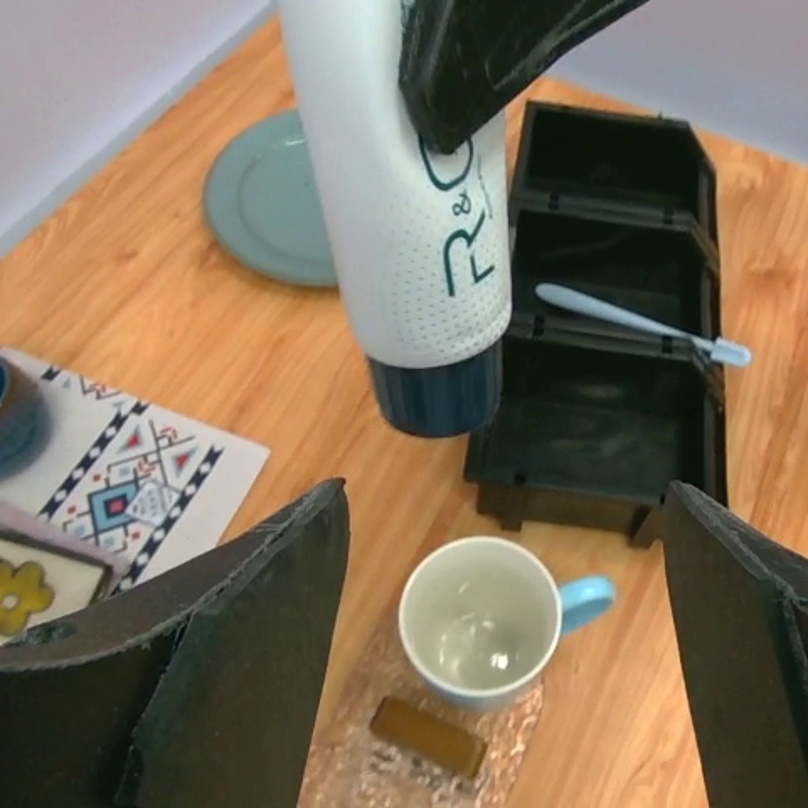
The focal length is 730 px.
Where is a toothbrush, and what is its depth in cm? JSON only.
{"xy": [733, 354], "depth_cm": 52.9}
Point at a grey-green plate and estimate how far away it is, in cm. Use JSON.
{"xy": [258, 197], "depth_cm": 63.8}
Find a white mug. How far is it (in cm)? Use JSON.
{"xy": [485, 606], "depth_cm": 43.1}
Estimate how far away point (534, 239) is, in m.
0.58
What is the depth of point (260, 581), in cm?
9.4
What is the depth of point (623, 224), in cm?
56.3
